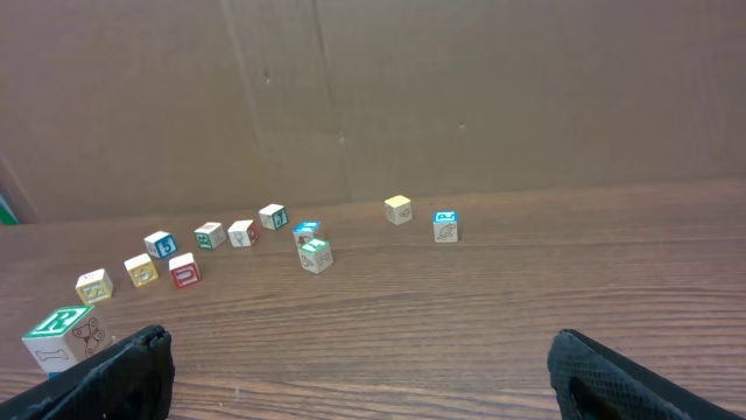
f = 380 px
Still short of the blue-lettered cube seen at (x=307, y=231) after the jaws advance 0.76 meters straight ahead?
no
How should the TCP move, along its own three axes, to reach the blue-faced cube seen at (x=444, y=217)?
In the gripper's frame, the offset from the fingertips to the blue-faced cube seen at (x=444, y=217) is 0.094 meters to the right, 0.143 meters down and 0.371 meters forward.
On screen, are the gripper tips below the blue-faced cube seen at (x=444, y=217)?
Yes.
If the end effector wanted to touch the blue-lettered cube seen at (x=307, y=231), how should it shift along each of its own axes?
It's 0.088 meters to the left, 0.171 meters down and 0.382 meters forward in the gripper's frame.
